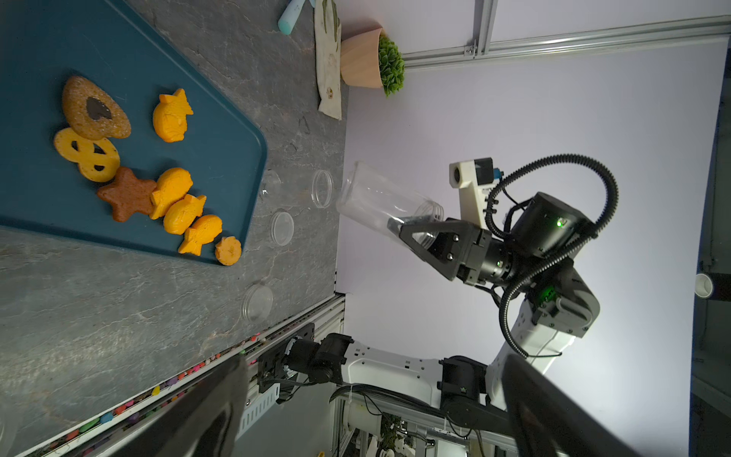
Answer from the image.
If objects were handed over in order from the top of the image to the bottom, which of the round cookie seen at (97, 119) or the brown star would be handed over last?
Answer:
the brown star
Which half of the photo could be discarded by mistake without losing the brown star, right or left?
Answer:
right
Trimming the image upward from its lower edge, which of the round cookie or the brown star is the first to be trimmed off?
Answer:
the brown star
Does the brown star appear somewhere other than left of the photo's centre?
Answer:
no
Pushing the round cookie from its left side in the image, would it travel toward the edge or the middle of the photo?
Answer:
the middle
